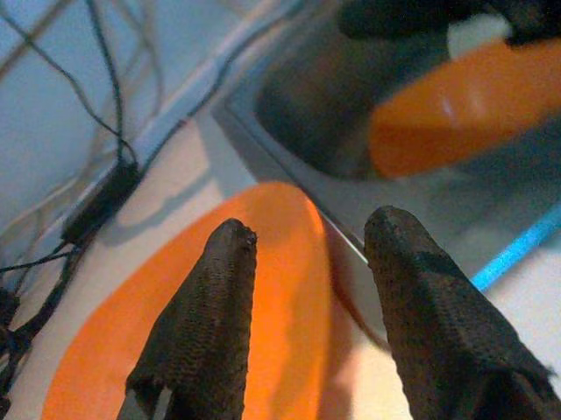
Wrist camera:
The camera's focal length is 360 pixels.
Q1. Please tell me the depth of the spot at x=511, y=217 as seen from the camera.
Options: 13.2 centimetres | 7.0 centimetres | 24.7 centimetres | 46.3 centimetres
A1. 13.2 centimetres

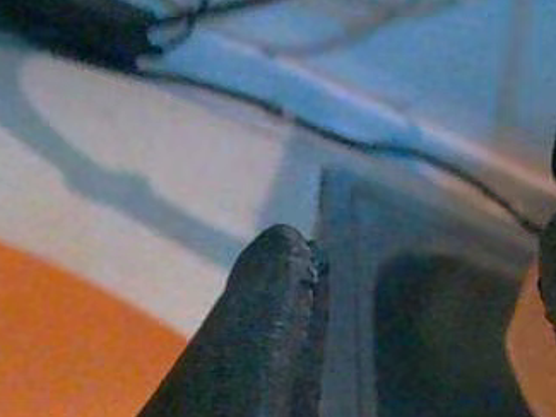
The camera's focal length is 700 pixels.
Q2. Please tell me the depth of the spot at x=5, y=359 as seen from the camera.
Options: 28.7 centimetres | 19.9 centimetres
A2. 19.9 centimetres

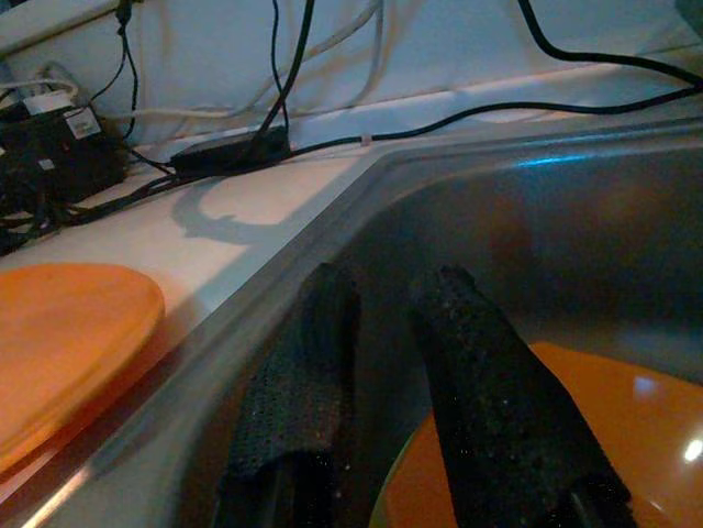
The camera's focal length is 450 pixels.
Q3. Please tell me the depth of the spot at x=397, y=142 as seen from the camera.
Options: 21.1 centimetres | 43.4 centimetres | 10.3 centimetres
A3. 43.4 centimetres

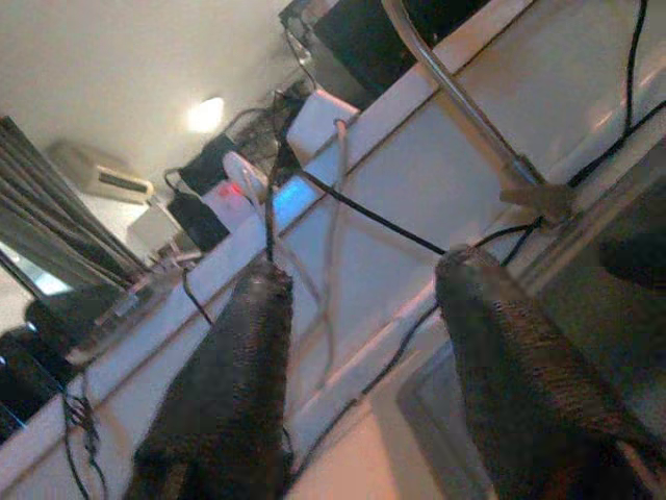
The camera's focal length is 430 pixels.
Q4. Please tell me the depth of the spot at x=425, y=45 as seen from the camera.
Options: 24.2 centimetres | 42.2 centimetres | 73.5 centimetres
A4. 42.2 centimetres

